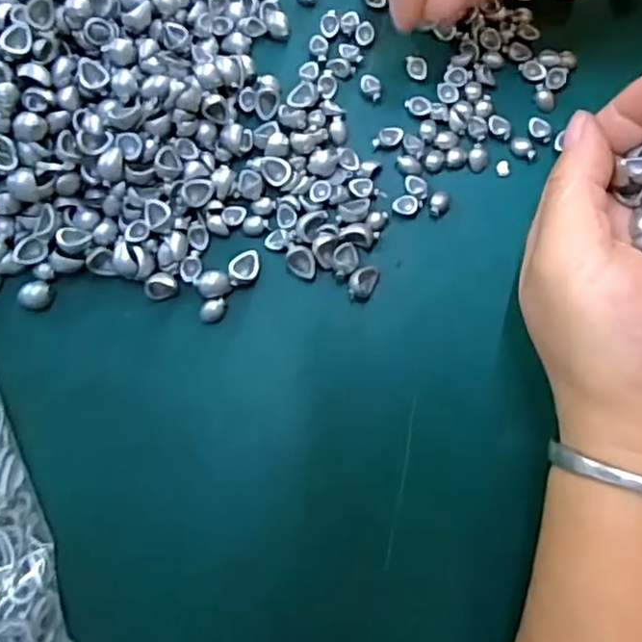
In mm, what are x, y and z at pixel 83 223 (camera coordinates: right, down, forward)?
(-86, -38, 247)

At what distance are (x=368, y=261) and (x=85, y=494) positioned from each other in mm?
126

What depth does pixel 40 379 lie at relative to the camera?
0.244 m

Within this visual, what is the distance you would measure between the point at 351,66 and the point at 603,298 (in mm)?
139

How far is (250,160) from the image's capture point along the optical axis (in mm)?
251

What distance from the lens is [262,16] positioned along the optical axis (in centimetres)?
26.0

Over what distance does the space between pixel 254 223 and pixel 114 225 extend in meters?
0.052

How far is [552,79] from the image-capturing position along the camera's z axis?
25.0 centimetres

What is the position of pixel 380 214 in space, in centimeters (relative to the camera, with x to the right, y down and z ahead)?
(2.3, -4.2, 24.7)

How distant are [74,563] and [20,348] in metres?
0.074

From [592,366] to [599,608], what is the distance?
0.062 metres

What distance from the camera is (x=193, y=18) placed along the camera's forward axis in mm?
252

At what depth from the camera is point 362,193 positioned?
248 mm

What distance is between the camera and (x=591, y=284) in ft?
0.599

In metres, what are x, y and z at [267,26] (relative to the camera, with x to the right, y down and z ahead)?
(-0.021, -0.121, 0.258)

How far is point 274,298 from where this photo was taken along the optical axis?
24.9 cm

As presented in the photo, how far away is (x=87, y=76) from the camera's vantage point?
241 millimetres
